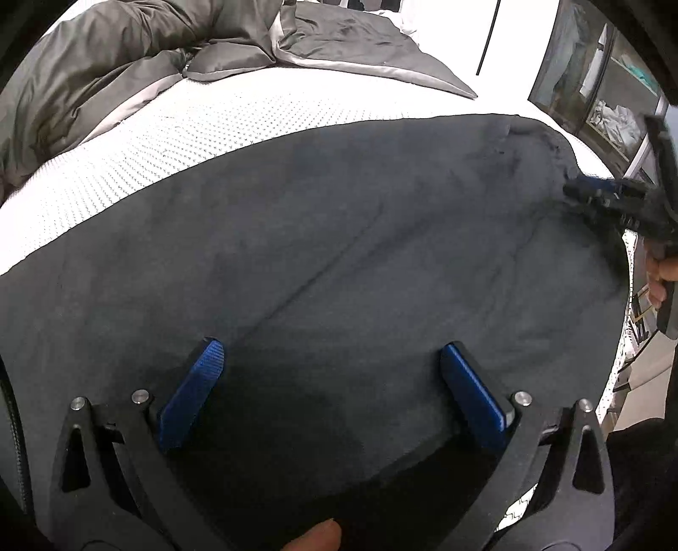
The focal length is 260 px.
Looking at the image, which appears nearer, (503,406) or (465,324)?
(503,406)

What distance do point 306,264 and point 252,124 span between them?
0.210m

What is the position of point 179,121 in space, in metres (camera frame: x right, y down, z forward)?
(-0.212, -0.205, 0.272)

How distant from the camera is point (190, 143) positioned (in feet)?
0.756

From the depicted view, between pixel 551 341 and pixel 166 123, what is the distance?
474 millimetres

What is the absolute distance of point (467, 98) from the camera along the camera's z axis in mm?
435

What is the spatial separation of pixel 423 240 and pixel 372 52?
60.2 cm

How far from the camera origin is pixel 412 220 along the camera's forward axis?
0.534ft

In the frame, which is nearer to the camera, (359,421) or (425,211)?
(359,421)

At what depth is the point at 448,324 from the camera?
13.0cm

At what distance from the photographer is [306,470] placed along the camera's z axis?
8.9 cm

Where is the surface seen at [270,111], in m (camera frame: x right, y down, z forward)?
(-0.077, -0.195, 0.276)

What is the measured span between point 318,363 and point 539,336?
14.0 cm

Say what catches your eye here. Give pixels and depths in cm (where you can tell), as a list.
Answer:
- white textured bed cover [169,143]: 23.3 cm
- crumpled dark grey duvet [126,55]
- glass-fronted cabinet [601,85]

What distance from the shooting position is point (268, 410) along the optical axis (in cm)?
10.0

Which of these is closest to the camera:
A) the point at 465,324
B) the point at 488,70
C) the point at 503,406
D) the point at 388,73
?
the point at 503,406

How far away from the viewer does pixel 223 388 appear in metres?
0.102

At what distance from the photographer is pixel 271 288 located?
5.14 inches
